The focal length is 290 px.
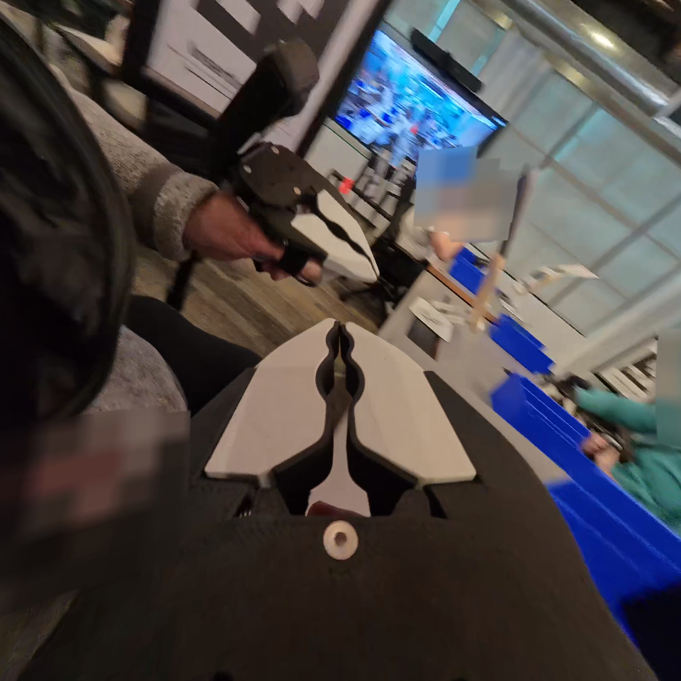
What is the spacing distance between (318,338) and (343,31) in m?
0.470

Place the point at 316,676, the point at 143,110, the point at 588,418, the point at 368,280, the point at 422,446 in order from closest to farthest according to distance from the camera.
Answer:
the point at 316,676
the point at 422,446
the point at 368,280
the point at 588,418
the point at 143,110

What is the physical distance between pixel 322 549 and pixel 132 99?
65.50 inches

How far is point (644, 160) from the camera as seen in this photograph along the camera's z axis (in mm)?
3531

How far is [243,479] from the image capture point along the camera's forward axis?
0.064 metres

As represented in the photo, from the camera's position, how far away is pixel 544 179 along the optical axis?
12.869ft

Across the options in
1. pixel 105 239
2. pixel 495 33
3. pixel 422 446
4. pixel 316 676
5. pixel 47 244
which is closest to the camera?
pixel 316 676

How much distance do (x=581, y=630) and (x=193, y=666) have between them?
0.054 m

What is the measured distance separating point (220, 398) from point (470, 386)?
0.858 meters

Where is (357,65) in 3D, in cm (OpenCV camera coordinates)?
(2.4, -38.7, 40.2)

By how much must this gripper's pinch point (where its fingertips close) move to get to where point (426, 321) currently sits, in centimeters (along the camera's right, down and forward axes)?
(30.2, -5.9, 85.4)

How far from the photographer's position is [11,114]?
12.7cm

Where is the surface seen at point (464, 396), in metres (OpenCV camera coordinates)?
(0.209, 0.094, 0.483)

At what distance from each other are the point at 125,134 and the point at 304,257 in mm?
193

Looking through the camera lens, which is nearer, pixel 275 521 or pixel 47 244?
pixel 275 521

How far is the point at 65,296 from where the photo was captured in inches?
6.28

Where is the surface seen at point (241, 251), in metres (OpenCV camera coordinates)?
(-0.094, -0.084, 0.271)

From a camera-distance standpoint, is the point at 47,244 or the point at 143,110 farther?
the point at 143,110

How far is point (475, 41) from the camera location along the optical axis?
351.8 cm

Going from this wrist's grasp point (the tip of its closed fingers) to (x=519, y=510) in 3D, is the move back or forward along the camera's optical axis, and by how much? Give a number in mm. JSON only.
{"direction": "back", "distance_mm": 86}

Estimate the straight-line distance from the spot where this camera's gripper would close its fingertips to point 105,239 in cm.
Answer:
15.1

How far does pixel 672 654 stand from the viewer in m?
0.257

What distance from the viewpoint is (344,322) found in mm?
2114

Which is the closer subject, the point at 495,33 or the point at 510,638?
the point at 510,638

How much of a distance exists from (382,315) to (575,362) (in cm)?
391.4

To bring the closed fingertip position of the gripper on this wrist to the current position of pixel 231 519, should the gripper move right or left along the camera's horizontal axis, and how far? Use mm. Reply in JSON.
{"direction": "left", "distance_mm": 21}

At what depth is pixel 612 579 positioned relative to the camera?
308mm
